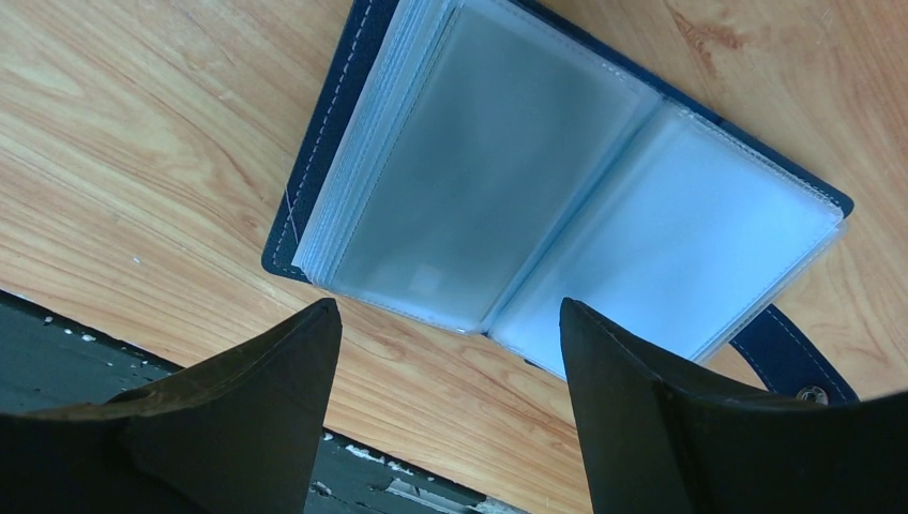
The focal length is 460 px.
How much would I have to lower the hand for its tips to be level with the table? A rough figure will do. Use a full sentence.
To bring its tips level with the table, the hand must descend 16mm.
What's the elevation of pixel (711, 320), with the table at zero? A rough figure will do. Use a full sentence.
Relative to the table, the height of pixel (711, 320) is 24mm.
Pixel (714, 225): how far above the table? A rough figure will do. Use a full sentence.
Measured up from the table, pixel (714, 225) is at 18mm.
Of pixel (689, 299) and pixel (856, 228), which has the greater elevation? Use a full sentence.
The one that's higher is pixel (689, 299).
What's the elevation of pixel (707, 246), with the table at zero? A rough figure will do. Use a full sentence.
Relative to the table, the height of pixel (707, 246) is 19mm.
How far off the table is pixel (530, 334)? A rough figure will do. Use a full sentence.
Relative to the table, the height of pixel (530, 334) is 15mm.
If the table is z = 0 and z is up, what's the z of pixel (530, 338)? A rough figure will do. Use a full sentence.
Measured up from the table, pixel (530, 338) is at 15mm.
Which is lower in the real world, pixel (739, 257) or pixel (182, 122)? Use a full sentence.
The one that's lower is pixel (182, 122).
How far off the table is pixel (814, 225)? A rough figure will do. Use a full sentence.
Relative to the table, the height of pixel (814, 225) is 22mm.
